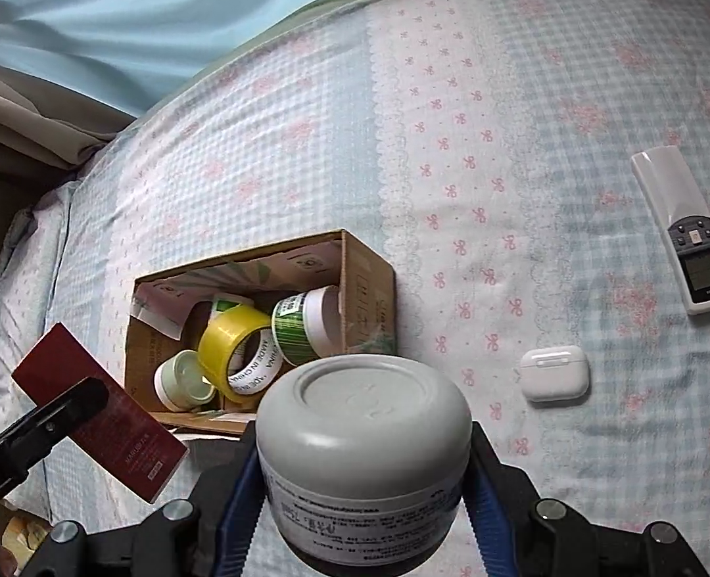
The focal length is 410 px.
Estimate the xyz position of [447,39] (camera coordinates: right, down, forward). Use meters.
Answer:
(0.118, -0.333, 0.452)

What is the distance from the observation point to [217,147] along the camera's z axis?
619 millimetres

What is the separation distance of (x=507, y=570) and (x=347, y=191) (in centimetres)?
43.1

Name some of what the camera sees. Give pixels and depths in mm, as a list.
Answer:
- bed (590, 44): 353 mm
- air-conditioner remote (686, 230): 258 mm
- earbud case (554, 373): 294 mm

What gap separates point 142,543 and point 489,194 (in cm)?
38.5

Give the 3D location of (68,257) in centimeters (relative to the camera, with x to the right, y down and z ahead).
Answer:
(-74.0, -10.1, 85.6)

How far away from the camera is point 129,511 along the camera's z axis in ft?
1.689

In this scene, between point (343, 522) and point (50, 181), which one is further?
point (50, 181)

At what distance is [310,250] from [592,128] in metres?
0.306

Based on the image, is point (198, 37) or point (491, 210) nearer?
point (491, 210)

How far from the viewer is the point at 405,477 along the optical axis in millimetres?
76

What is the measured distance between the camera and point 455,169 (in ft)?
1.305

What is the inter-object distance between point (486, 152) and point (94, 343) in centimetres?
75.5

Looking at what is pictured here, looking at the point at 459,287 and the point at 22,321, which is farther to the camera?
the point at 22,321

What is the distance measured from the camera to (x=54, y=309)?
0.833 m

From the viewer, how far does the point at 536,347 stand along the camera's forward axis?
322 millimetres

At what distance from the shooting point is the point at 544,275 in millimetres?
331

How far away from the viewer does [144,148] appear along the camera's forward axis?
762 millimetres
